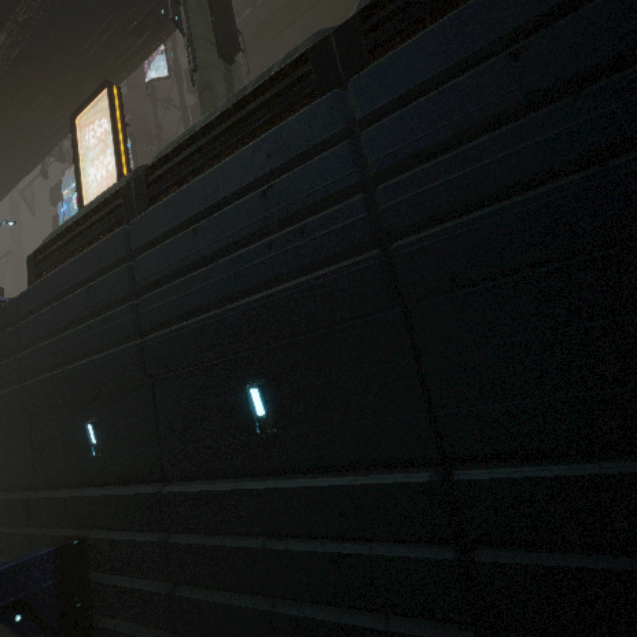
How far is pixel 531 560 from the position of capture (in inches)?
217

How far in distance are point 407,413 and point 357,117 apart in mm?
4538

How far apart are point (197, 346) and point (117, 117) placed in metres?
9.34

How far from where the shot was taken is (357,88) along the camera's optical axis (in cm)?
676

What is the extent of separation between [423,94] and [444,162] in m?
1.20

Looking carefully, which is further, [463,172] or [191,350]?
[191,350]

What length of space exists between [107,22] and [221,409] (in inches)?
683

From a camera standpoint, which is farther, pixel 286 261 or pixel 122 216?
pixel 122 216

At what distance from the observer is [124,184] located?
10734 mm

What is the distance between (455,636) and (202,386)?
554cm

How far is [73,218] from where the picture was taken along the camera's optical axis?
497 inches

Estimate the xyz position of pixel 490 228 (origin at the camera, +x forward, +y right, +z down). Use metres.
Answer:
(5.74, 2.15, -1.15)

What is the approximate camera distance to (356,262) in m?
6.72

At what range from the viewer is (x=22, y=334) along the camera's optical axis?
12.6 m

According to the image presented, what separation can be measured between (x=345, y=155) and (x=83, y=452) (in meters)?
9.74

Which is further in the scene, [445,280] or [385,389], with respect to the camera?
[385,389]

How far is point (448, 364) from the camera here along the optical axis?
621 cm

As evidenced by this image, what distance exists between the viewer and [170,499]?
8793 millimetres

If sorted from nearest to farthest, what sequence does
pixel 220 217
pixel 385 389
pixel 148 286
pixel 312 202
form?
pixel 385 389, pixel 312 202, pixel 220 217, pixel 148 286

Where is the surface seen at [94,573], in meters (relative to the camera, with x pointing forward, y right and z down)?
(10.44, -5.44, 6.13)

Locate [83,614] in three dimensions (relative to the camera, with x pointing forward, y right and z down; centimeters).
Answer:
(987, -538, 672)

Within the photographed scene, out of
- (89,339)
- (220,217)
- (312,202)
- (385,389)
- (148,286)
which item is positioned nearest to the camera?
(385,389)

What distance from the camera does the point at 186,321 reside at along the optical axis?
28.9 feet
